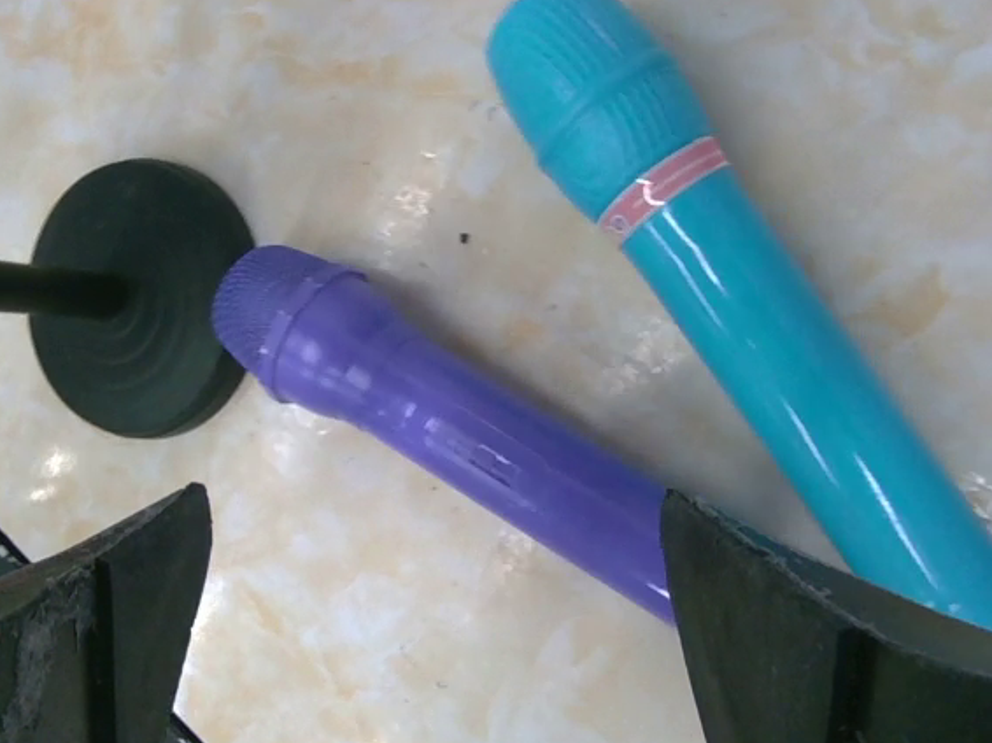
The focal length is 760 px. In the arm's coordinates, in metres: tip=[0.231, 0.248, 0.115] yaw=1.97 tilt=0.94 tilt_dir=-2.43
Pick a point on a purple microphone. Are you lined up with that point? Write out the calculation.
Purple microphone: at (342, 360)
Going straight down, the gripper lands at: (531, 475)
Error right in the picture ≈ -0.055 m
Error up in the picture ≈ 0.033 m
Picture right, in the arm's axes = (cos(yaw), sin(yaw)) = (cos(1.97), sin(1.97)) = (-0.389, 0.921)
Picture up, in the arm's axes = (-sin(yaw), cos(yaw)) = (-0.921, -0.389)
Move = error right × picture right + error up × picture up = -0.055 × (-0.389, 0.921) + 0.033 × (-0.921, -0.389) = (-0.009, -0.063) m
Target = tip + move = (0.231, 0.248) + (-0.009, -0.063) = (0.222, 0.185) m
Distance to move = √((-0.009)² + (-0.063)²) = 0.064 m
Lined up (within 0.02 m)? 0.064 ≥ 0.02, so no
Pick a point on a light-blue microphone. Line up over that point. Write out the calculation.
Light-blue microphone: at (600, 100)
Going straight down, the gripper lands at: (531, 475)
Error right in the picture ≈ 0.022 m
Error up in the picture ≈ 0.097 m
Picture right, in the arm's axes = (cos(yaw), sin(yaw)) = (cos(1.97), sin(1.97)) = (-0.389, 0.921)
Picture up, in the arm's axes = (-sin(yaw), cos(yaw)) = (-0.921, -0.389)
Move = error right × picture right + error up × picture up = 0.022 × (-0.389, 0.921) + 0.097 × (-0.921, -0.389) = (-0.098, -0.017) m
Target = tip + move = (0.231, 0.248) + (-0.098, -0.017) = (0.133, 0.231) m
Distance to move = √((-0.098)² + (-0.017)²) = 0.099 m
Lined up before the move (within 0.02 m)? 0.099 ≥ 0.02, so no
